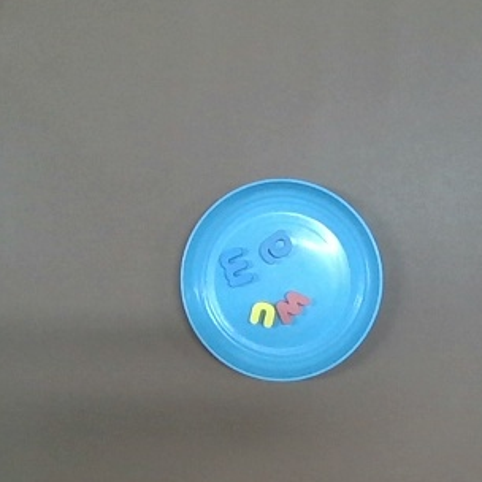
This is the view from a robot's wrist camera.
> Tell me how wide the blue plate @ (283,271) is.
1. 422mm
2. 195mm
2. 195mm
